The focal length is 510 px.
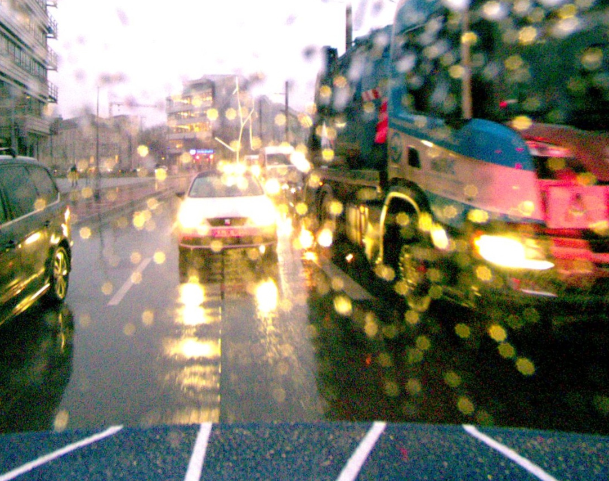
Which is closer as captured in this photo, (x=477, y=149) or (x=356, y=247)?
(x=477, y=149)

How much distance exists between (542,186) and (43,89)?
44.3 meters

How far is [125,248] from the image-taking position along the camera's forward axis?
33.2ft

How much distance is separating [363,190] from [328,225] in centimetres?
251

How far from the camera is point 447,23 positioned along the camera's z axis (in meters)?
4.09

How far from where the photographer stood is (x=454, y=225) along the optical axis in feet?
13.8

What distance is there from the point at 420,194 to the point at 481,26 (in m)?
1.49

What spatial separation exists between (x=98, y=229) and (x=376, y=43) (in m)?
9.45

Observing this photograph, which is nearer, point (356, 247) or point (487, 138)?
point (487, 138)

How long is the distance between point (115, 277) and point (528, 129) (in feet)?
20.1

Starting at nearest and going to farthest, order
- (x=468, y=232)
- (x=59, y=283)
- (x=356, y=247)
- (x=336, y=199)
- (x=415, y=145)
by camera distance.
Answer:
(x=468, y=232) < (x=415, y=145) < (x=59, y=283) < (x=356, y=247) < (x=336, y=199)

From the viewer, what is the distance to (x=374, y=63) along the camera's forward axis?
21.9 ft

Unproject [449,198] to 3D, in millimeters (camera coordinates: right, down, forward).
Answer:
(1078, -341, 4242)

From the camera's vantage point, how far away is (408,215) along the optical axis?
4954 millimetres

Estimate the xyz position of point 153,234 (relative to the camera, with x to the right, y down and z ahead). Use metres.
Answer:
(-3.69, -0.11, 12.08)

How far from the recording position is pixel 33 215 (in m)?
5.08

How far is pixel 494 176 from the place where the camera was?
148 inches

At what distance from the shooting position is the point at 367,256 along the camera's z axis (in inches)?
246

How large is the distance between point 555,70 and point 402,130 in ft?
5.52

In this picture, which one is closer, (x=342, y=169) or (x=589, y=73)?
(x=589, y=73)

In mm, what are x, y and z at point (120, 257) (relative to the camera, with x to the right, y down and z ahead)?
(-3446, 351, 9203)

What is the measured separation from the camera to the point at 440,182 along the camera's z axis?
430 cm

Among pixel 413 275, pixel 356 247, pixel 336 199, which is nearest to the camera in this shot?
pixel 413 275
